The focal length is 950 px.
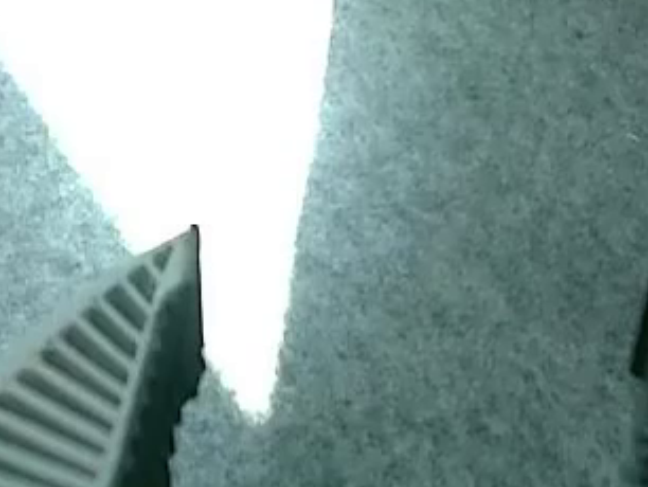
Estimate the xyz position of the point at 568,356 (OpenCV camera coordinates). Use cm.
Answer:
(8.1, 3.7, 32.5)

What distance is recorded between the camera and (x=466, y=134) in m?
0.353

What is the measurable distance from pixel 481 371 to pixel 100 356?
219 millimetres

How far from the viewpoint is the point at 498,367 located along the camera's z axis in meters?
0.313

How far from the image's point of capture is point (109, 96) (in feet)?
0.990

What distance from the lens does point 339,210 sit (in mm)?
317

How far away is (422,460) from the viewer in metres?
0.290

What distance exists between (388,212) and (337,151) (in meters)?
0.028

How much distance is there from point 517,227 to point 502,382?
0.194ft

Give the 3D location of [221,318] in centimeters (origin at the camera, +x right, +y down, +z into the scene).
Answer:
(-3.0, 2.2, 28.4)

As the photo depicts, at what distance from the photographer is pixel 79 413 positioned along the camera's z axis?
3.88 inches

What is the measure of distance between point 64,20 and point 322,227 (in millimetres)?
109

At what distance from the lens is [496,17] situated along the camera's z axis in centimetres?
38.8

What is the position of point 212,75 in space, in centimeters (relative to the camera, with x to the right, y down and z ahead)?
(-3.8, -5.7, 32.1)

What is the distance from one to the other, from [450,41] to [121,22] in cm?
13.1

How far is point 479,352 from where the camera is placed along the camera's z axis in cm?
31.3

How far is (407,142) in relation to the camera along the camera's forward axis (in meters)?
0.341
